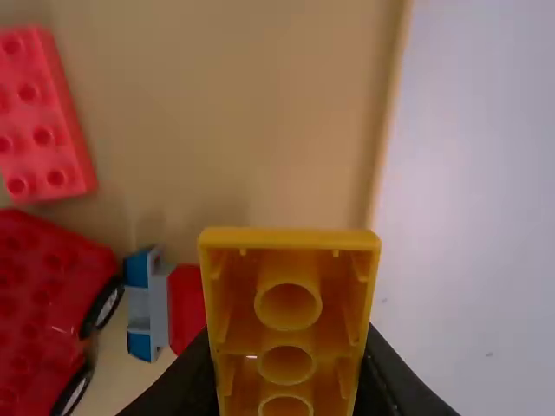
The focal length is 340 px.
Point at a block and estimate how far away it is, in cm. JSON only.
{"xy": [288, 292], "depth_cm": 7.8}
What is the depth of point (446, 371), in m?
0.175
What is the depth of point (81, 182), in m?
0.142
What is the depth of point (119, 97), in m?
0.146
